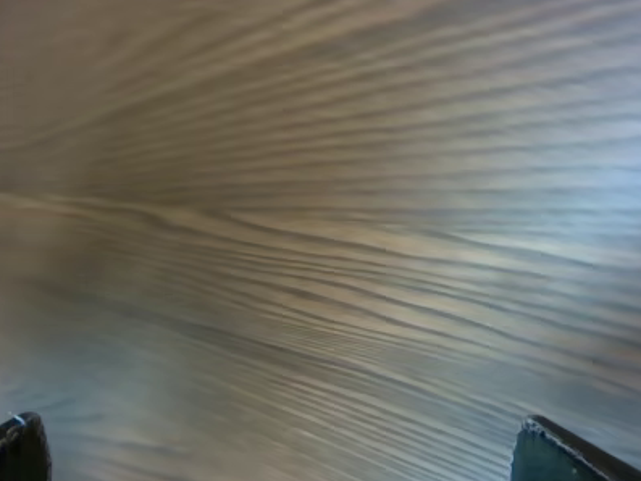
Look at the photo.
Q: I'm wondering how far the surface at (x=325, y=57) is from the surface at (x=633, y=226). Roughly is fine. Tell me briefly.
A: The distance of the surface at (x=633, y=226) from the surface at (x=325, y=57) is about 6 inches.
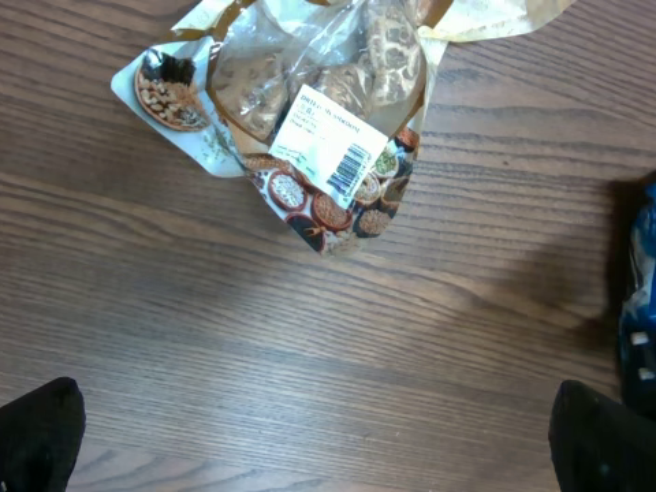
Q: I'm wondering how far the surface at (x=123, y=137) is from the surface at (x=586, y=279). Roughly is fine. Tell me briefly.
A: The distance of the surface at (x=586, y=279) from the surface at (x=123, y=137) is about 12 inches.
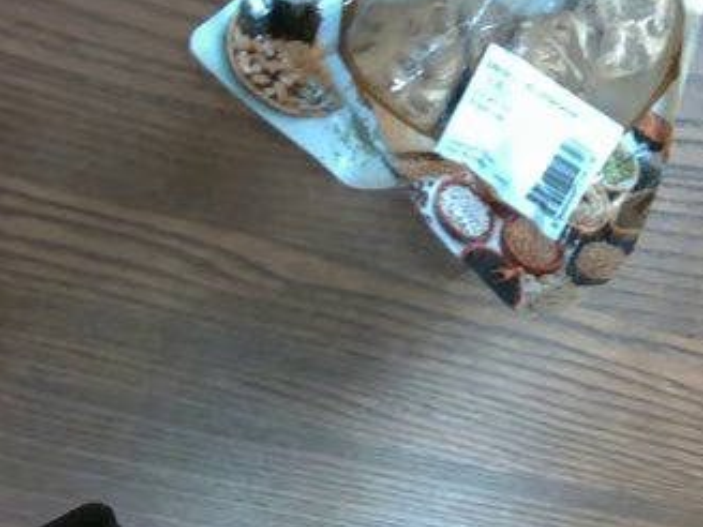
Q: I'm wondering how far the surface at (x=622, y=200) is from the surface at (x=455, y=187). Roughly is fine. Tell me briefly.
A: The distance of the surface at (x=455, y=187) from the surface at (x=622, y=200) is about 2 inches.
